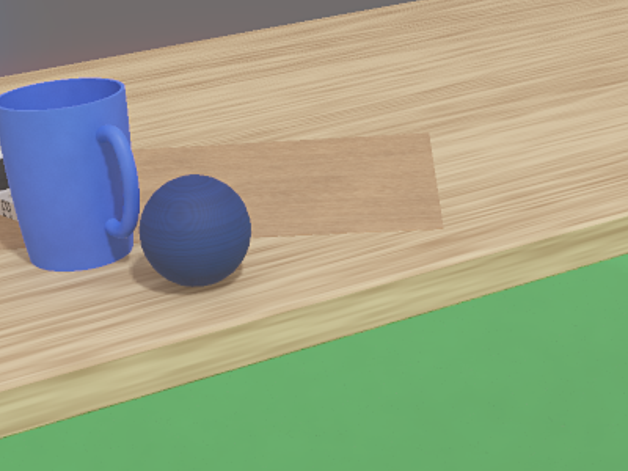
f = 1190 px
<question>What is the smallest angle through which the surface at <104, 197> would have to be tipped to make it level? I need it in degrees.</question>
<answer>85</answer>
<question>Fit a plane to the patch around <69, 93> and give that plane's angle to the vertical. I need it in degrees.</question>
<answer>0</answer>
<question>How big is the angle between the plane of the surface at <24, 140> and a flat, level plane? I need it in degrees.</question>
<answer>89</answer>
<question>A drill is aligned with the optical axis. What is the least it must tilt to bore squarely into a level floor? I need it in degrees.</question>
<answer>69</answer>
